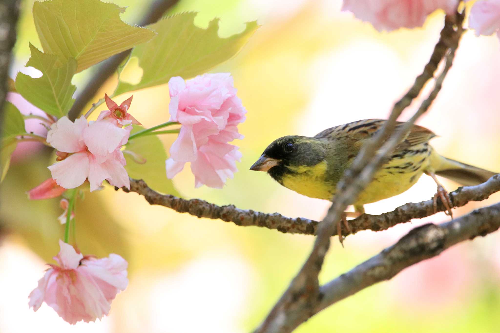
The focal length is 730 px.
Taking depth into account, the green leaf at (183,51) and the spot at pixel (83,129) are 2.6 in apart.
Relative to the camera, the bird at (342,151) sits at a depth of 18.9 in.
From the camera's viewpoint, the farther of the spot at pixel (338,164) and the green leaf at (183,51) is the spot at pixel (338,164).
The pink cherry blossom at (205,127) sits 13.2 in from the camera.
